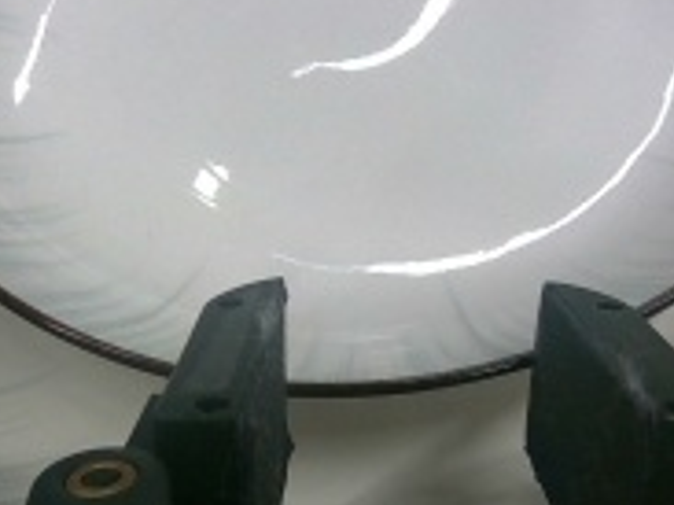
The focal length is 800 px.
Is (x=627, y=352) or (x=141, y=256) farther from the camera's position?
(x=141, y=256)

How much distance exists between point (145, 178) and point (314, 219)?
0.04 m

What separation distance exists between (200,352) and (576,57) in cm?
12.1

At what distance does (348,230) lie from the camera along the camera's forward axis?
16.7cm

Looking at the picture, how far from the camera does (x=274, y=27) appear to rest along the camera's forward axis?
0.19m

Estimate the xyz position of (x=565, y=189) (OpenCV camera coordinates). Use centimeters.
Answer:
(4.6, -1.2, 16.2)

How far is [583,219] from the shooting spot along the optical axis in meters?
0.16

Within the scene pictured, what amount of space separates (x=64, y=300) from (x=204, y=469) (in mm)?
80

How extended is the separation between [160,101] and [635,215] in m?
0.10

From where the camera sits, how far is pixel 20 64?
181mm

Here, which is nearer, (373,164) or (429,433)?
(429,433)

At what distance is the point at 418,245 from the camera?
16.3 centimetres

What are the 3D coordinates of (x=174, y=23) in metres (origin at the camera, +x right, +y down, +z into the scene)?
(-0.037, -0.052, 0.189)

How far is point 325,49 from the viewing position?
185 mm

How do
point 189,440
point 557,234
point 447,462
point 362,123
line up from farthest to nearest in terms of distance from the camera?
point 362,123
point 557,234
point 447,462
point 189,440

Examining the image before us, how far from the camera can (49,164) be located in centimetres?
17.1

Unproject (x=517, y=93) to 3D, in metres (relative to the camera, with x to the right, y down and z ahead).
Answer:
(0.038, -0.033, 0.173)

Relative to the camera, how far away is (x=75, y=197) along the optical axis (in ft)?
0.55

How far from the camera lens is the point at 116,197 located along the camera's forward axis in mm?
171

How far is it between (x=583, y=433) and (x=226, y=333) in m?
0.04

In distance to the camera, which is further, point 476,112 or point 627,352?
point 476,112

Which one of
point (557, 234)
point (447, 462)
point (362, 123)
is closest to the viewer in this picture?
point (447, 462)
